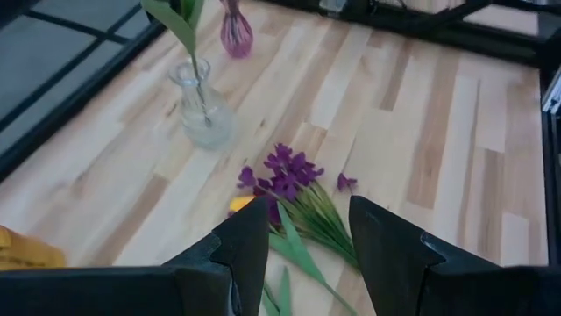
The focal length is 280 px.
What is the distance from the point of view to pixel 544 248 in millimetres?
356

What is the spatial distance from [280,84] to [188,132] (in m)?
0.20

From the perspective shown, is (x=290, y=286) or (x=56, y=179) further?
(x=56, y=179)

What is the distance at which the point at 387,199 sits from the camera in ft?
1.29

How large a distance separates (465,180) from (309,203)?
0.23 m

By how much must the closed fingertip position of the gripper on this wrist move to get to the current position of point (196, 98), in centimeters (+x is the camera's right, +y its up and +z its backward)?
(-12.0, 9.8, -25.1)

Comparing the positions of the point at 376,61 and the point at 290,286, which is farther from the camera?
the point at 376,61

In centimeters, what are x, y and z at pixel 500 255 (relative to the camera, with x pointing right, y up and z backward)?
(27.3, -11.9, -35.2)

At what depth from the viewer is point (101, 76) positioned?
0.51 metres

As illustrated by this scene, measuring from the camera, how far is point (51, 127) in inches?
17.71

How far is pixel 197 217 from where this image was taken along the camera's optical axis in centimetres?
38.3

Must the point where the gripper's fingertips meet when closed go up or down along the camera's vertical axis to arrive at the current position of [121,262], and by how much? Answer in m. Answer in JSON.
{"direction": "down", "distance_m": 0.108}

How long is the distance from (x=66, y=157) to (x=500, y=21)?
2.862ft

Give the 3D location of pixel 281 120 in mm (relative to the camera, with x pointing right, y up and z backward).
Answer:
(-2, 66, -469)

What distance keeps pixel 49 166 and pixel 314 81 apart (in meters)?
0.45

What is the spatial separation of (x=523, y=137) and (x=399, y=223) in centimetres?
51.2

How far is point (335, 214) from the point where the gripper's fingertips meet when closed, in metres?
0.28

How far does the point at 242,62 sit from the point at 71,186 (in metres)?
0.35

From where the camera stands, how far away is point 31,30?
78.94 inches

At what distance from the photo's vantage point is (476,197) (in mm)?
395

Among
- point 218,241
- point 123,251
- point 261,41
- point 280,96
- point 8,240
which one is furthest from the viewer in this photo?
point 261,41

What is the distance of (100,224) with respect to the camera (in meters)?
0.38

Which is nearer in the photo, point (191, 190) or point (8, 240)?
point (8, 240)

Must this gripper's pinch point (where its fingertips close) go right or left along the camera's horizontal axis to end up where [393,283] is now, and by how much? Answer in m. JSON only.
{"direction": "right", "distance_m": 0.018}

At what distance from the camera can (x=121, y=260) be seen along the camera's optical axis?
13.90 inches

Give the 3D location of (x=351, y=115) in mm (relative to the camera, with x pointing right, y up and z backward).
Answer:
(113, 76, -474)

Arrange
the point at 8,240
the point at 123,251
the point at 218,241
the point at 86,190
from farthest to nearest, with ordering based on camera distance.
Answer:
the point at 86,190
the point at 123,251
the point at 8,240
the point at 218,241
